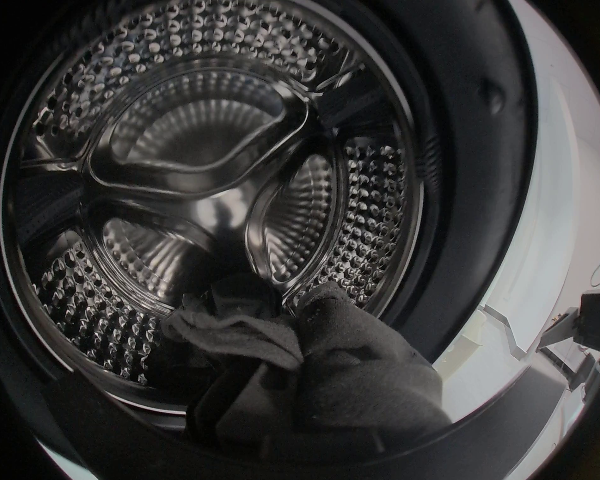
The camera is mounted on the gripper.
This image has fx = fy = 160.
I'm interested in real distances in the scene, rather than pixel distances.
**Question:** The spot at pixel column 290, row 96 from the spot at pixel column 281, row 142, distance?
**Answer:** From the spot at pixel column 290, row 96 to the spot at pixel column 281, row 142 it is 96 millimetres.

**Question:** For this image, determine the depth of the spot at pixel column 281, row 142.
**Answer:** The spot at pixel column 281, row 142 lies at roughly 257 millimetres from the camera.

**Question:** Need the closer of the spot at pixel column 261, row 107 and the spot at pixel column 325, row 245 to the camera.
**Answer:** In the comparison between the spot at pixel column 261, row 107 and the spot at pixel column 325, row 245, the closer to the camera is the spot at pixel column 261, row 107.

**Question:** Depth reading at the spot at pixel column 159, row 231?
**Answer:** Relative to the camera, the spot at pixel column 159, row 231 sits at a depth of 210 millimetres.

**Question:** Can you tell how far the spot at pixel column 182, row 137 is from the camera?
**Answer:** The spot at pixel column 182, row 137 lies at roughly 191 millimetres from the camera.

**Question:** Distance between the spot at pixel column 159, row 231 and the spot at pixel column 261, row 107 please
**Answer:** The 3D distance between the spot at pixel column 159, row 231 and the spot at pixel column 261, row 107 comes to 268 millimetres.

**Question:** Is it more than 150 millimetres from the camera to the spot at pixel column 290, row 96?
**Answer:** yes

